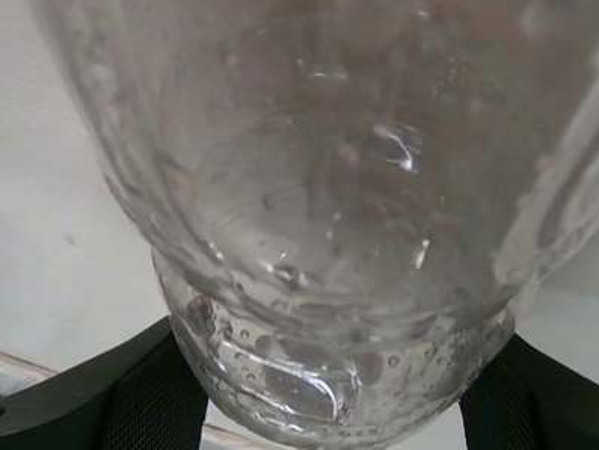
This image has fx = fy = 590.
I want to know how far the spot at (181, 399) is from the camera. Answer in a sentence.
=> The distance between the lens and the spot at (181, 399) is 12.0 cm.
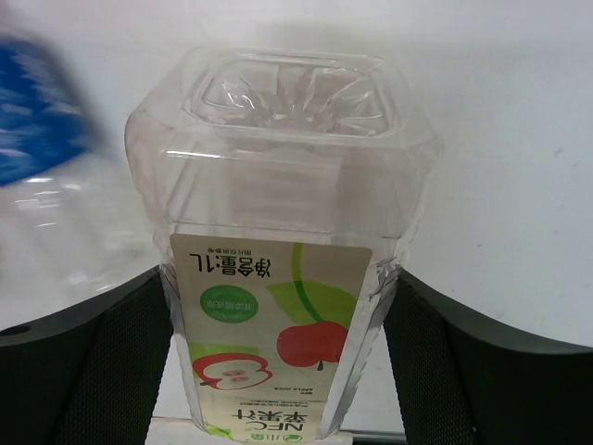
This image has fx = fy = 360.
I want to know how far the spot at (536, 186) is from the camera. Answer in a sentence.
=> The distance between the lens and the spot at (536, 186) is 24.7 cm.
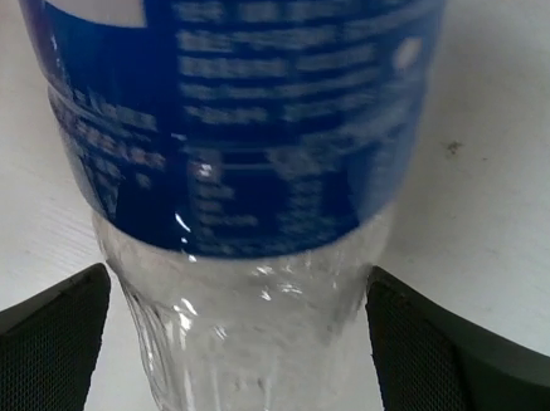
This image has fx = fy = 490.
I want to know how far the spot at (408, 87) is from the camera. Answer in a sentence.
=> The distance between the lens and the spot at (408, 87) is 12.0 cm.
